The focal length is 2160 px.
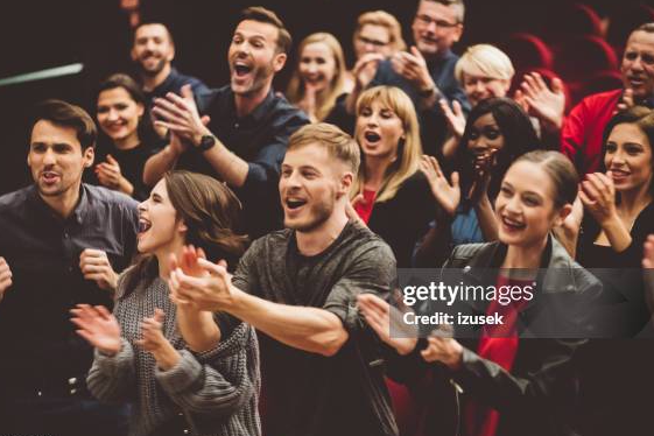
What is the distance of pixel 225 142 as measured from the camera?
22.5 ft

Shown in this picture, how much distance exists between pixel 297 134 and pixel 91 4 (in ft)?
9.05

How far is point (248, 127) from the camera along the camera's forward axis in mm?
6868

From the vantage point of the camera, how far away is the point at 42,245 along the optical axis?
630 cm

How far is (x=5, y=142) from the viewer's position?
22.6 ft

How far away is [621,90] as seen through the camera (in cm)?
653

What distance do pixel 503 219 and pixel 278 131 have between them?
1.60 metres

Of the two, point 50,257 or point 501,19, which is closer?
point 50,257

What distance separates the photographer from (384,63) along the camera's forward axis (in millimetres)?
7459

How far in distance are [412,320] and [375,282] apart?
176 millimetres

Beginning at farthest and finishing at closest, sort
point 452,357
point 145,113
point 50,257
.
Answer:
point 145,113, point 50,257, point 452,357

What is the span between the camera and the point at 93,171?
6906mm

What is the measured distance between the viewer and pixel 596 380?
5.46 meters

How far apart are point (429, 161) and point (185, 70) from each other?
2.61m

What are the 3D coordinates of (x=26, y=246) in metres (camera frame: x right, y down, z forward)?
(-0.88, 0.08, 6.30)

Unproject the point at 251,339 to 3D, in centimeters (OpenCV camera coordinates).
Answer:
(-19, 30, 532)

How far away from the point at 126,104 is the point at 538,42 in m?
1.87

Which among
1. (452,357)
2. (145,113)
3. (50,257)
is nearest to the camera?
(452,357)

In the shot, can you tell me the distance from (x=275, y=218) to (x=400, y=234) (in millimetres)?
533

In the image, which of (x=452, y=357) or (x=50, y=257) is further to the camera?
(x=50, y=257)

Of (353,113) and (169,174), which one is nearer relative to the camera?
(169,174)

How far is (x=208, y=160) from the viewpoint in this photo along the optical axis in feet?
21.1

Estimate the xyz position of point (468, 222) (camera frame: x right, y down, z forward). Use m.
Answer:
(0.39, 0.01, 6.02)
